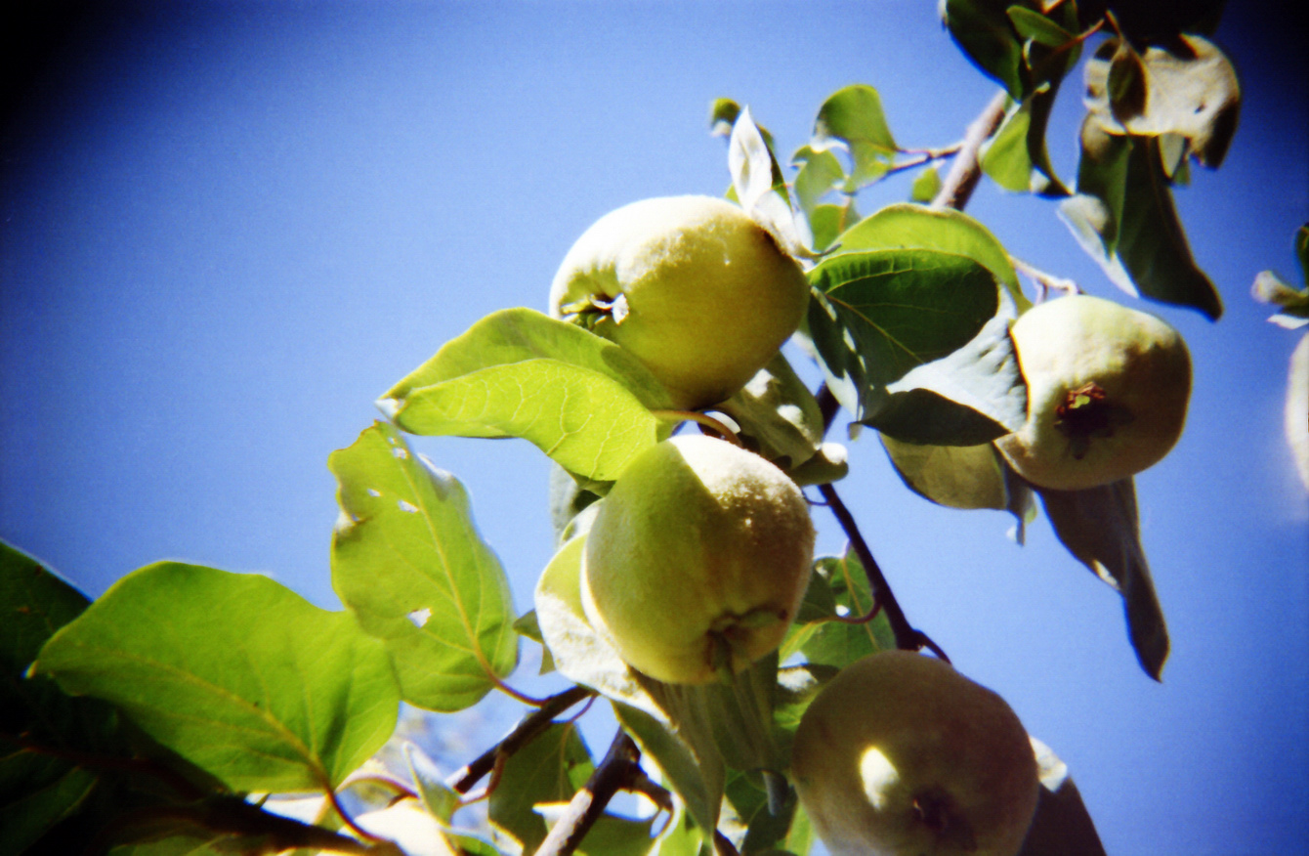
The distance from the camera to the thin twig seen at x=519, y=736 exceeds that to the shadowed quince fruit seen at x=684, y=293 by 6.8 cm.
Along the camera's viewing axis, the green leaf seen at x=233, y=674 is 22.2 cm out.
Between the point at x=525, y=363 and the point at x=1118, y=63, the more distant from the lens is the point at x=1118, y=63.
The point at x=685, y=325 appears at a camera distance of 21.8 cm.
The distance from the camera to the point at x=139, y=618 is 21.0 cm.
